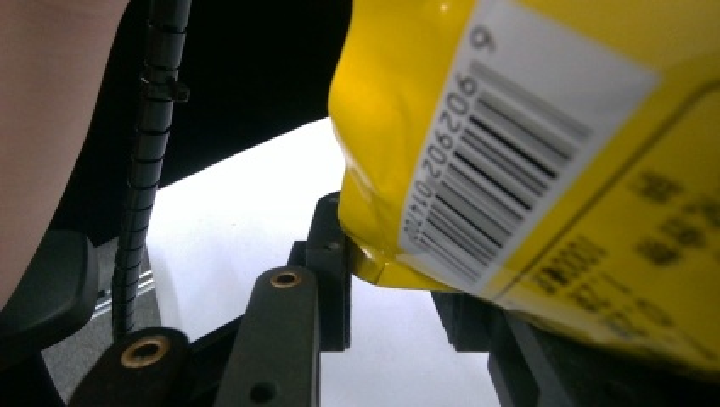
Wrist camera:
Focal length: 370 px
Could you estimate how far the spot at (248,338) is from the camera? 6cm
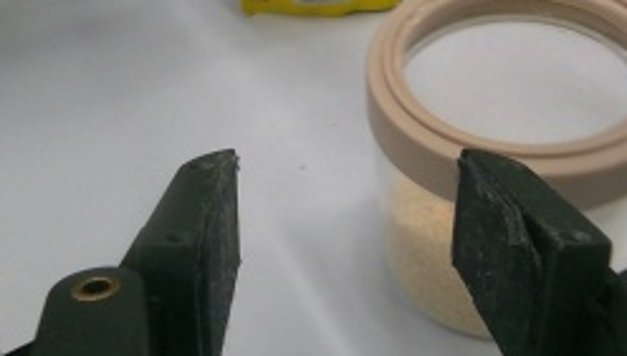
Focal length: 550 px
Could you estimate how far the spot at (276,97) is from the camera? 28cm
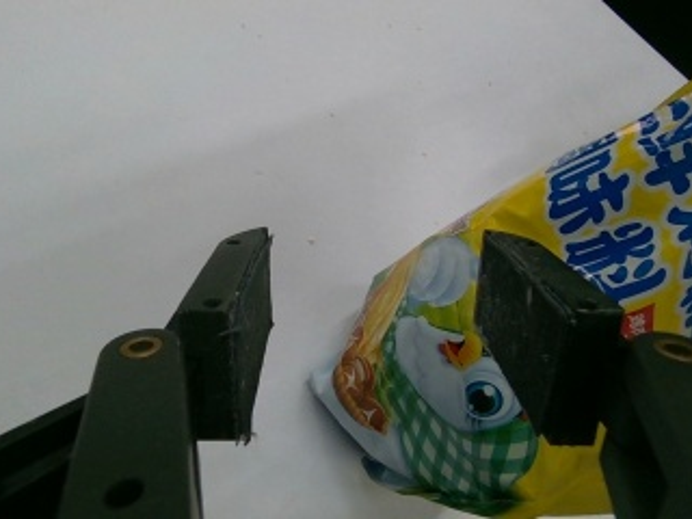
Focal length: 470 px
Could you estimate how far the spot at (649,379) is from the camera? 6cm
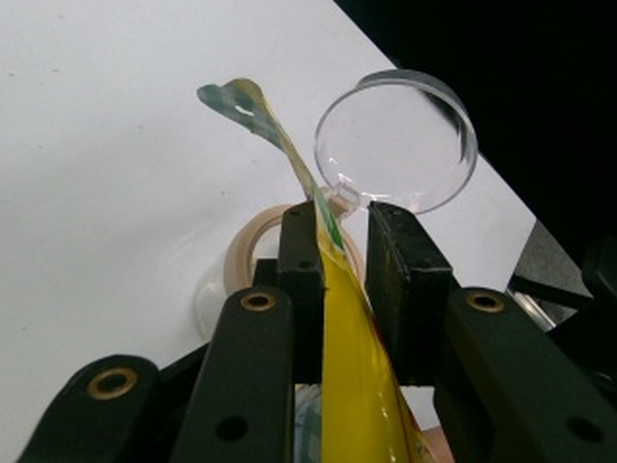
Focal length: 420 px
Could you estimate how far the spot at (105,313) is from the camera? 26cm
